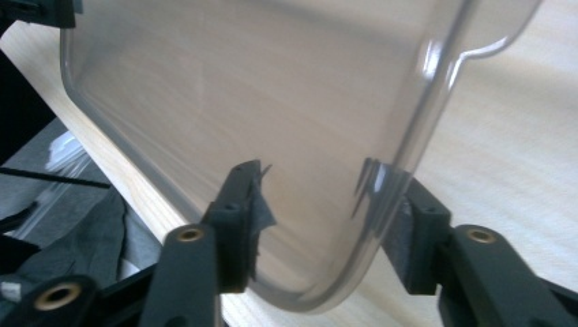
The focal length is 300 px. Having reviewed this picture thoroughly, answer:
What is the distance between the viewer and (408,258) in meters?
0.075

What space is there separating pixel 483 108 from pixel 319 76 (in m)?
0.092

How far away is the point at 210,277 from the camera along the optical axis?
56mm

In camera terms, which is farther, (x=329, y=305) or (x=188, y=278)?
(x=329, y=305)

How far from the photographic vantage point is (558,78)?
5.67 inches

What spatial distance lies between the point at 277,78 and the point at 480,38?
12.0cm

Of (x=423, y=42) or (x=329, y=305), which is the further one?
(x=423, y=42)

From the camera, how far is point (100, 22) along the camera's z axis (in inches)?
11.62

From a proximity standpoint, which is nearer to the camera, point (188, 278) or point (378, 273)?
point (188, 278)

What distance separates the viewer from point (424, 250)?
0.236 ft

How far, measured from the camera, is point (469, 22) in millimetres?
170

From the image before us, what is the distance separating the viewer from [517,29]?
16.0cm

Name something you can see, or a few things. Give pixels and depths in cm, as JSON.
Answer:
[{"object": "lid", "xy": [239, 89], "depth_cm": 20.5}]

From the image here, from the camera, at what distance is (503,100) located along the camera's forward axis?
0.148 m

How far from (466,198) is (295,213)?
8.3 cm

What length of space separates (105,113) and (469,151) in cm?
25.9

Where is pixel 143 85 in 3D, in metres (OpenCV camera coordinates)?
(-0.117, -0.063, 0.238)

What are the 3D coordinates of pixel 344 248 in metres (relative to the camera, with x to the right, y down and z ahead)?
(0.026, 0.040, 0.137)
